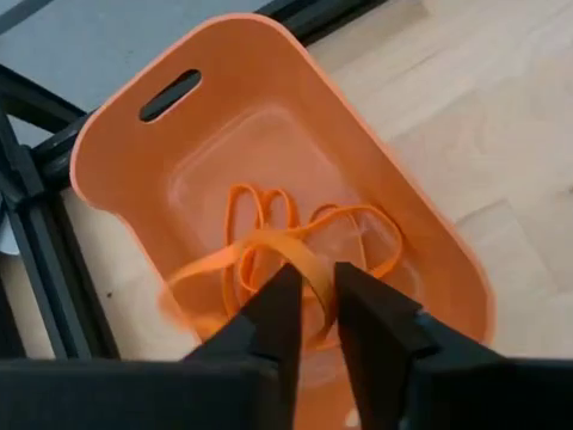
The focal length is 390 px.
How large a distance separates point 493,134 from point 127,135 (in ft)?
0.533

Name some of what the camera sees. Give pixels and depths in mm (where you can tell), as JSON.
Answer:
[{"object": "orange band", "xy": [253, 258]}, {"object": "orange basket", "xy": [135, 155], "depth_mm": 172}]

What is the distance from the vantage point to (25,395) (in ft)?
0.116

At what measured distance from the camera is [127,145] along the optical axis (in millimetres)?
165

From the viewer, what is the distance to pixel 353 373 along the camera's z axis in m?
0.088

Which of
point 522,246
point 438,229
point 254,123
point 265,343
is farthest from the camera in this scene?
point 254,123

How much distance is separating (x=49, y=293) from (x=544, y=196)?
0.238 metres

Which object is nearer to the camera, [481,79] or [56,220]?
[481,79]

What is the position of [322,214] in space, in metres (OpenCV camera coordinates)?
(0.017, 0.000, 0.186)

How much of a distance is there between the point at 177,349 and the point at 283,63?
0.146m

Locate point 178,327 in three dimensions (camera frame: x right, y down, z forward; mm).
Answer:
(-55, 58, 196)

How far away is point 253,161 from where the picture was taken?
0.638 ft

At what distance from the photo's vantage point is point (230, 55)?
0.159 meters

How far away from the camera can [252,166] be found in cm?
19.5

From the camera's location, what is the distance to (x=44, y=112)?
0.802 ft

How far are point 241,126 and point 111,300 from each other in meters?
0.116

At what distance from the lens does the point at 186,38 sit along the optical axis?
14.5cm

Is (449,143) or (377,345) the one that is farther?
(449,143)
